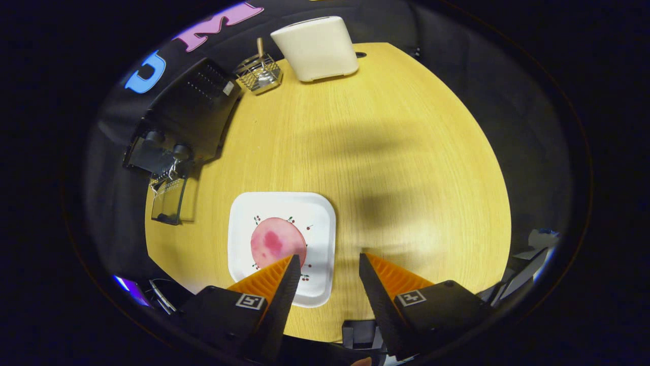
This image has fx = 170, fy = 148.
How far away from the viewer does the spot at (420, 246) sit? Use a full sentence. Seen from the camera, the spot at (420, 246) lies at a depth of 15.6 centimetres.
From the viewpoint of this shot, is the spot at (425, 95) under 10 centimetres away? No
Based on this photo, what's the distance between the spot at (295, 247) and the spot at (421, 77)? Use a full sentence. The segment joining the spot at (295, 247) and the spot at (421, 77) has a length of 38.4 centimetres.
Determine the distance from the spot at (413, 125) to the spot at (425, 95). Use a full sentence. The segment joining the spot at (413, 125) and the spot at (425, 95) has a length of 8.7 centimetres.
